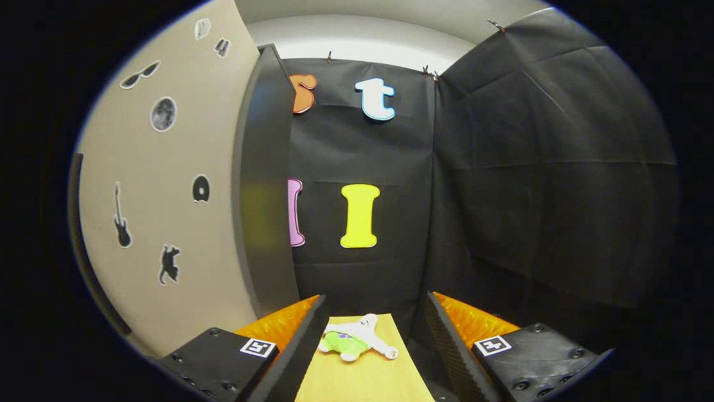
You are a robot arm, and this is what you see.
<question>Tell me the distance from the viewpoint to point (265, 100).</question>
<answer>Approximately 14.1 inches</answer>
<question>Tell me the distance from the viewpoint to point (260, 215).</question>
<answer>Approximately 15.2 inches</answer>
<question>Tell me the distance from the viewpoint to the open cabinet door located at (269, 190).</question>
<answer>Approximately 17.1 inches</answer>
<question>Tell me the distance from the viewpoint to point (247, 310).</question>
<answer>Approximately 11.4 inches</answer>
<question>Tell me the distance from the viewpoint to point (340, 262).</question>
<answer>Approximately 33.9 inches</answer>
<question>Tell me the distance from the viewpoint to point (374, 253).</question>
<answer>Approximately 35.1 inches</answer>
